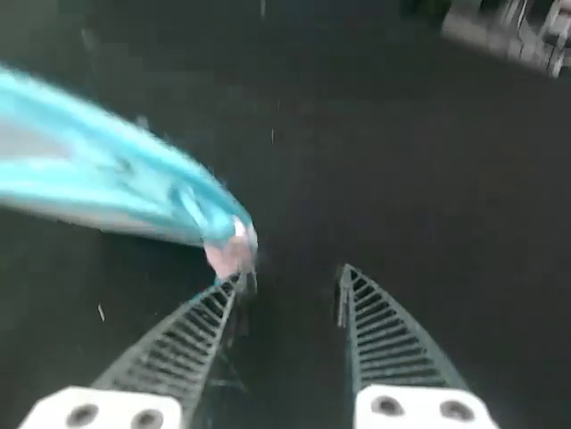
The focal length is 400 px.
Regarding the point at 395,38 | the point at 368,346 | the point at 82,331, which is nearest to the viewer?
the point at 368,346

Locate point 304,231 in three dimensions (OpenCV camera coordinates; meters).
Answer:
(0.009, 0.012, 0.291)

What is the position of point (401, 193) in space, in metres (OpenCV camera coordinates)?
(0.084, -0.016, 0.307)

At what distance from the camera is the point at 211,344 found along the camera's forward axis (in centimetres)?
9.9

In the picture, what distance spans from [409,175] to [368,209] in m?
0.045

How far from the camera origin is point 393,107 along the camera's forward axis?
0.335 meters

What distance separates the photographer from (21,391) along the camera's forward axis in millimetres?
240

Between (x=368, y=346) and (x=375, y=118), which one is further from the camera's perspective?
(x=375, y=118)

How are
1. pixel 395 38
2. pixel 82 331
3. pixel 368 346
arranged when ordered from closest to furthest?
pixel 368 346 → pixel 82 331 → pixel 395 38

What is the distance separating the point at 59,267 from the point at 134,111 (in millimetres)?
131

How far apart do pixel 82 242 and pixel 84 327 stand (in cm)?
5.7

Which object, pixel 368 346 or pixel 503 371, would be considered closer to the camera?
pixel 368 346

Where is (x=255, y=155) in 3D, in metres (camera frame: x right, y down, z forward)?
(-0.029, -0.046, 0.313)

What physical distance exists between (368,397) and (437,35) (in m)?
0.369

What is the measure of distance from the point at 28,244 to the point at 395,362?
0.274 meters

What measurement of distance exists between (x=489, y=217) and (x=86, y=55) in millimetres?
350

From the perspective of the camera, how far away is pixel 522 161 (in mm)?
321

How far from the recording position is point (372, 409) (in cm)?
7.4

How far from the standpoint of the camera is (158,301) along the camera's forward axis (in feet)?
0.865

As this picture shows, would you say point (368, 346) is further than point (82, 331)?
No

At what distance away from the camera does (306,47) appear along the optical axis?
35.5 cm

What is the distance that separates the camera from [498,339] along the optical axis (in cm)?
27.2

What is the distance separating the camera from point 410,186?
1.015 ft
